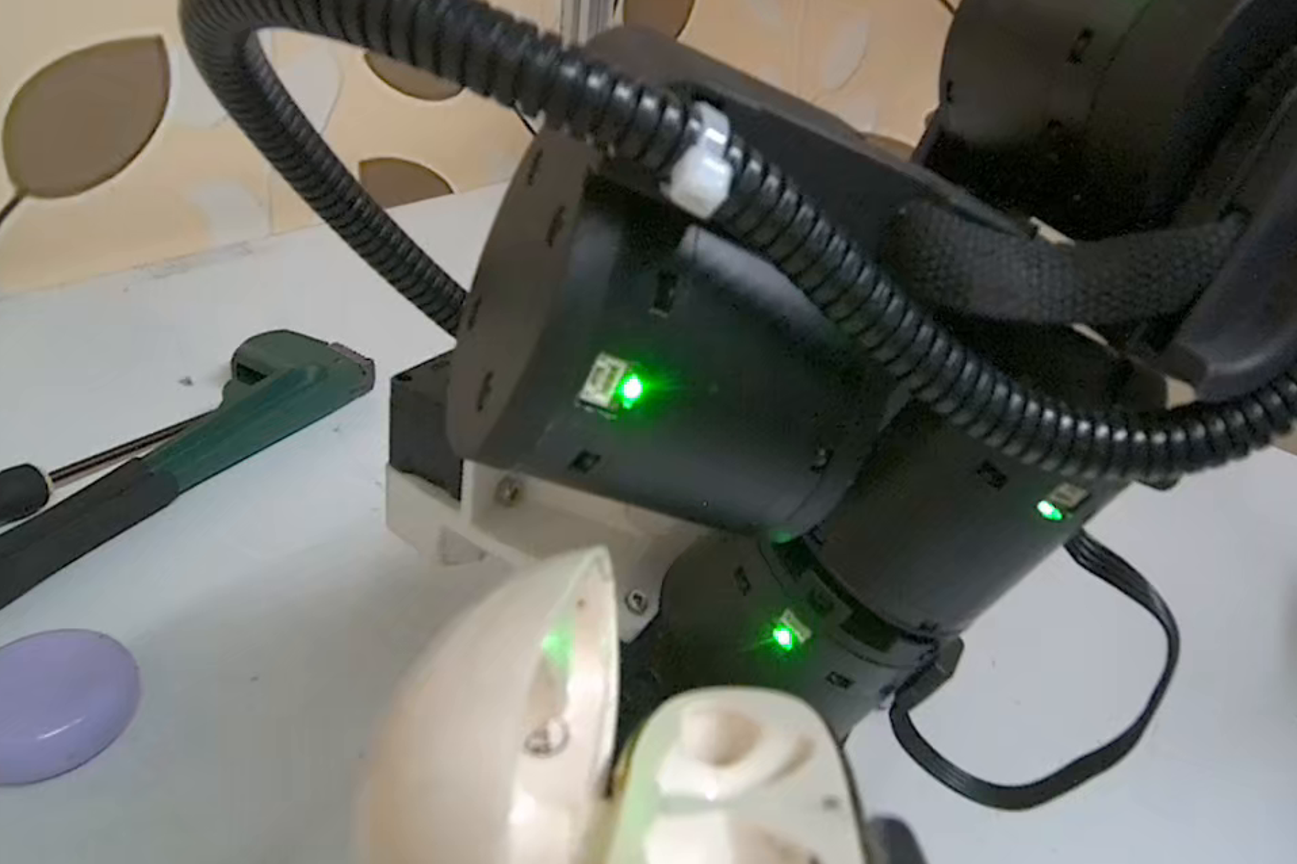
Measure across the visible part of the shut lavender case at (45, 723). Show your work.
Real size ~ 4.4 cm
Endpoints: (16, 641), (64, 773)
Size in pixels = sqrt((64 - 16)**2 + (773 - 641)**2) = 140 px
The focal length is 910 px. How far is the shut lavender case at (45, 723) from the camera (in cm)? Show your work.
Distance = focal length * real size / size in pixels = 910 * 4.4 / 140 = 28.6 cm
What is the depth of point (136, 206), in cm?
58.5
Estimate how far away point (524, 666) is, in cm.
7.8
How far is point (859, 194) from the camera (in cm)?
12.9
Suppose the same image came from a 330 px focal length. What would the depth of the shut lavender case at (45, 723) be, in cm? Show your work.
Distance = focal length * real size / size in pixels = 330 * 4.4 / 140 = 10.4 cm
